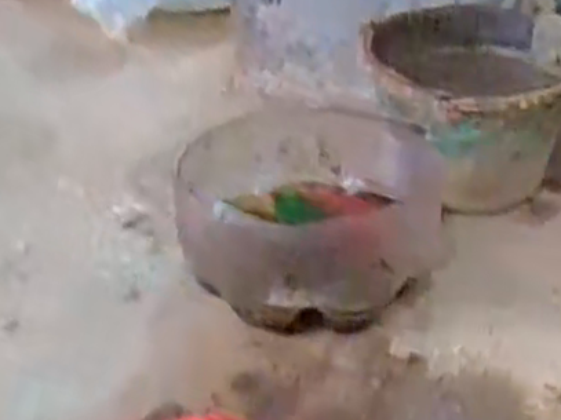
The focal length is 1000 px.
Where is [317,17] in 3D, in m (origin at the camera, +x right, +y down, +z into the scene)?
(0.050, -0.258, 1.331)

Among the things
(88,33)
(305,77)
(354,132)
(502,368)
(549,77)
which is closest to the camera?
(502,368)

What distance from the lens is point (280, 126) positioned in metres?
1.010

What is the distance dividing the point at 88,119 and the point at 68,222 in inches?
12.14

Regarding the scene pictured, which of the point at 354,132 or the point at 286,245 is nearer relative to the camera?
the point at 286,245

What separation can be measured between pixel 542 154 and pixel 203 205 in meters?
0.353

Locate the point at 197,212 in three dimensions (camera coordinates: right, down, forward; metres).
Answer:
(-0.075, 0.003, 0.913)

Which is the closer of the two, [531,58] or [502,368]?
[502,368]

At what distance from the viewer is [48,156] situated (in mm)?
1312

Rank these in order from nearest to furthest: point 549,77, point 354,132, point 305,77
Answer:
point 354,132 → point 549,77 → point 305,77

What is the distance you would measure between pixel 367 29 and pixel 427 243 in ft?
0.770

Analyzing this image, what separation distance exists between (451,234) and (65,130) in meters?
0.579

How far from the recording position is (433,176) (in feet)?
3.349

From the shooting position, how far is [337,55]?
1378 mm

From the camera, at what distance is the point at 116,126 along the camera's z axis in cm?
134.7

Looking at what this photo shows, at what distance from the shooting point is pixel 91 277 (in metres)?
1.008

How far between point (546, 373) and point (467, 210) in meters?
0.252

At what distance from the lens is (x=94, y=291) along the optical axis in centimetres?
97.7

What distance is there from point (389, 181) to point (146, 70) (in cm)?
50.7

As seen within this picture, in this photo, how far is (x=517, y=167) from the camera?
3.320 ft

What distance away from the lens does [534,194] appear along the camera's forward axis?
1.033 metres

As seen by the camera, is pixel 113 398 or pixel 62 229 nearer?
pixel 113 398

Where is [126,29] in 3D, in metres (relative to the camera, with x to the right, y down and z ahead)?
(-0.237, -0.277, 1.541)
